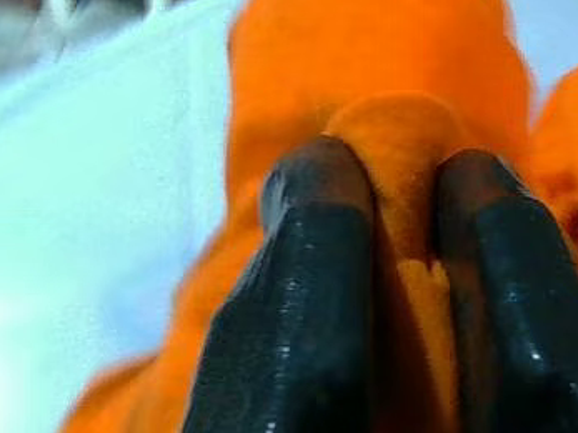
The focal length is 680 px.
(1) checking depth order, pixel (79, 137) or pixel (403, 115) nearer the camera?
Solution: Pixel (403, 115).
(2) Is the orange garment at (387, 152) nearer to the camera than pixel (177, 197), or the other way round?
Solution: The orange garment at (387, 152).
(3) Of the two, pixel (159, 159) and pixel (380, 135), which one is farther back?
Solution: Pixel (159, 159).
